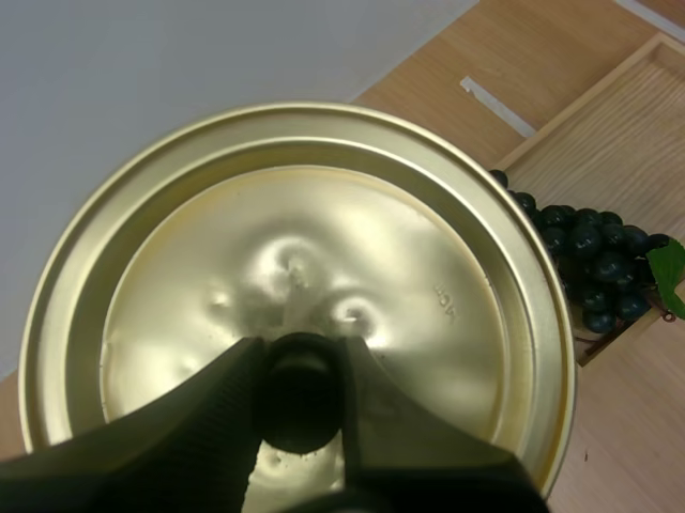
I want to know how far the lid located at column 310, row 289 is from the camera.
I'd estimate 14.7cm.
I need to know: is the grapes located at column 583, row 252 nearer the camera than the spot at column 238, row 60 is? (Y/N)
Y
Please tell me the depth of the spot at column 316, row 296 as seen from the camera.
Its depth is about 14.7cm.
How far does the spot at column 566, row 234 lie from the point of view of this shot?
Somewhere near 28.4cm.
